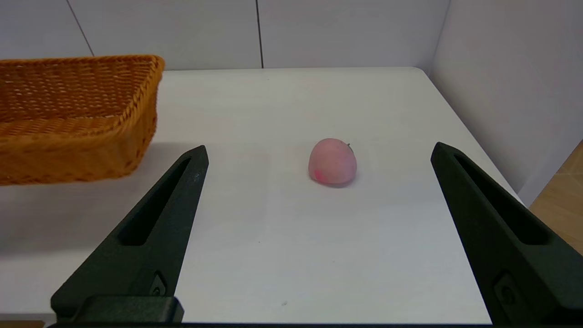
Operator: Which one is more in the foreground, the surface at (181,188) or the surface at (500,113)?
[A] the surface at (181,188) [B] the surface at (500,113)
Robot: [A]
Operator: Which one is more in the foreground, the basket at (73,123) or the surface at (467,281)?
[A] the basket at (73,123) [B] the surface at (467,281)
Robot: [B]
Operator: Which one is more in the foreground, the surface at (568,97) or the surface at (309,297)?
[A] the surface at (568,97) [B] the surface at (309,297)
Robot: [B]
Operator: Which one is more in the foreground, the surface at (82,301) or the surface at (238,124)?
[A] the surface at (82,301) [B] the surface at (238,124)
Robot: [A]
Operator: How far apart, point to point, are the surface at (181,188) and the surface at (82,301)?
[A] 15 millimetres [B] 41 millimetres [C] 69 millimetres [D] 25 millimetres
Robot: [B]
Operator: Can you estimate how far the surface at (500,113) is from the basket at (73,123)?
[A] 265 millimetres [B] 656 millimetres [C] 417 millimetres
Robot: [B]
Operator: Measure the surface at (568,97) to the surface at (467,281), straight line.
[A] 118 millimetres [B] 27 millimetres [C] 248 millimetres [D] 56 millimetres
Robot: [C]
